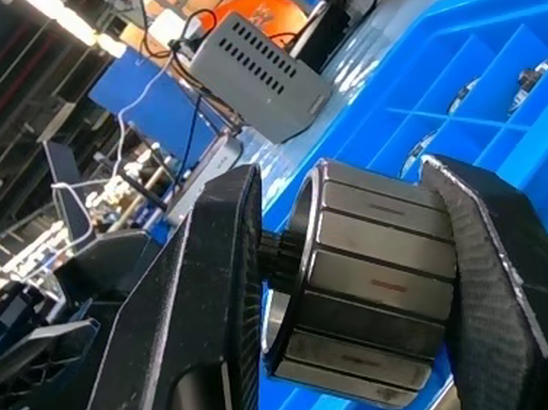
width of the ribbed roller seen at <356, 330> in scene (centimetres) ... 2.8
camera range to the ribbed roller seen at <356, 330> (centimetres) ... 8.4
